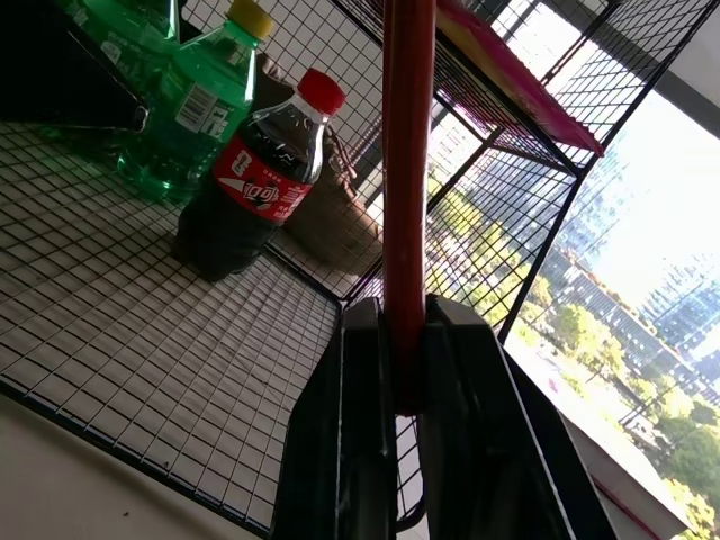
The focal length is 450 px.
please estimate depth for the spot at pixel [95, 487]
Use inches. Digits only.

6.1

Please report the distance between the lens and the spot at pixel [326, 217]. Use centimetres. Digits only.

42.2

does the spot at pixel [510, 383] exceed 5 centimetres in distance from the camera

Yes

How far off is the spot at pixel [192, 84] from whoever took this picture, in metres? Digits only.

0.282

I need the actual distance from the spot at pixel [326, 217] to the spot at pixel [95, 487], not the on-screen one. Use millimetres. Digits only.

303

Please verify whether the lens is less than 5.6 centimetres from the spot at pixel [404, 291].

No

